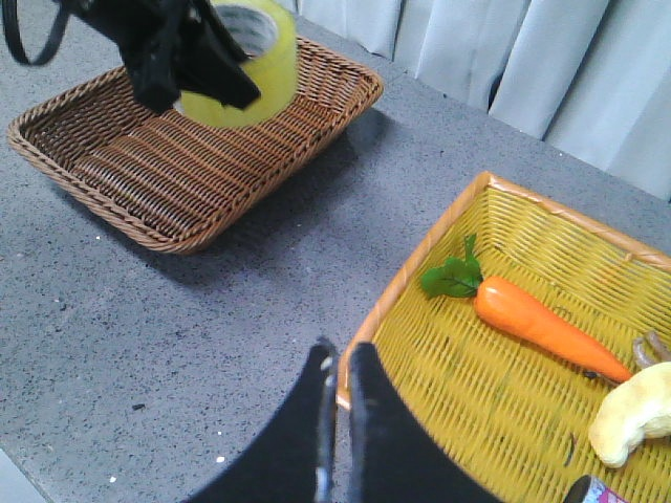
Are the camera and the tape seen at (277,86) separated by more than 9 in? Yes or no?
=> Yes
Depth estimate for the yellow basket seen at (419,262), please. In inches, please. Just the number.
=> 17.0
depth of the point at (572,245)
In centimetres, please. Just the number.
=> 48.1
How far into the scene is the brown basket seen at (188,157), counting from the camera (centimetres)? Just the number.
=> 55.6
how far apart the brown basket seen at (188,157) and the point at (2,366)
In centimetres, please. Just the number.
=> 26.1
